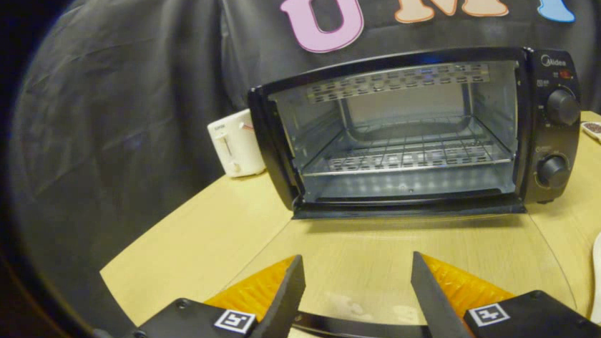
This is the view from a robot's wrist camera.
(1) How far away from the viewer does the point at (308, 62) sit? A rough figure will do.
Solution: Measured from the camera, the point at (308, 62) is 72 cm away.
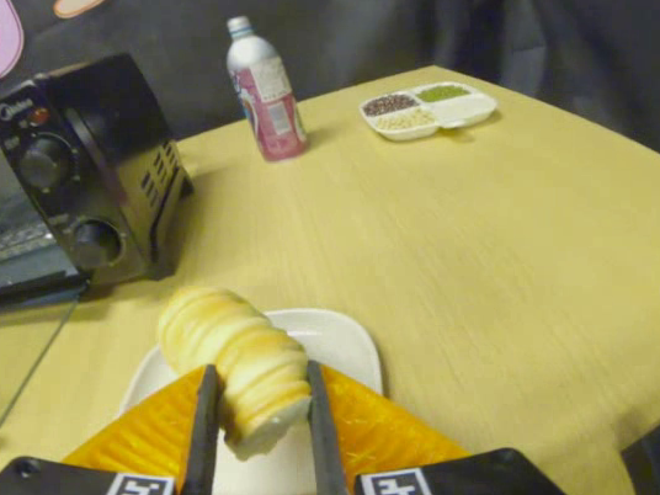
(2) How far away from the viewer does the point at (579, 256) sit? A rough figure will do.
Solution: Measured from the camera, the point at (579, 256) is 23 cm away.
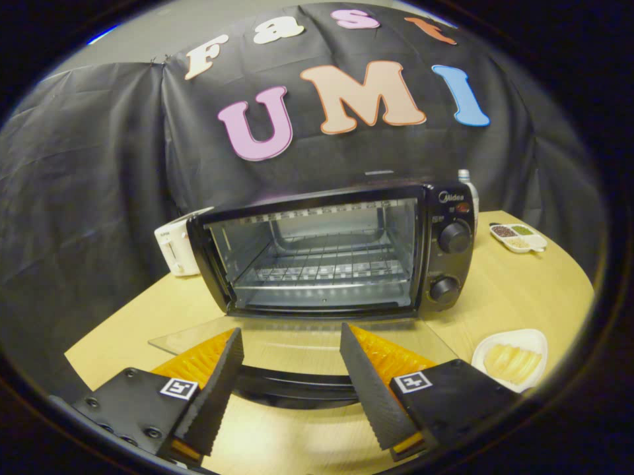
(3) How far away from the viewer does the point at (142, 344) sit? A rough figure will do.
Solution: Measured from the camera, the point at (142, 344) is 25 cm away.
